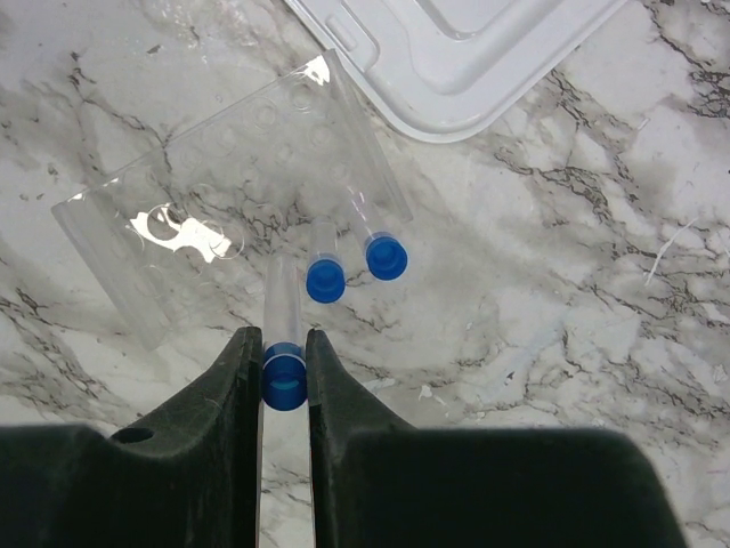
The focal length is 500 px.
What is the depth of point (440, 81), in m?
0.211
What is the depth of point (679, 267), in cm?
24.8
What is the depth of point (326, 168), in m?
0.233
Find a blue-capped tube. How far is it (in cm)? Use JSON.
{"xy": [285, 381], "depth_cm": 12.3}
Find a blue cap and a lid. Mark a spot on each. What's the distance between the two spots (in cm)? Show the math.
Blue cap: pixel (387, 257), depth ~ 15.6 cm
Lid: pixel (444, 57), depth ~ 20.8 cm
Offset across the image ~ 9.2 cm
Depth offset = 20.8 - 15.6 = 5.2 cm
Total distance = sqrt(offset across the image**2 + depth offset**2) = sqrt(9.2**2 + 5.2**2) = 10.6 cm
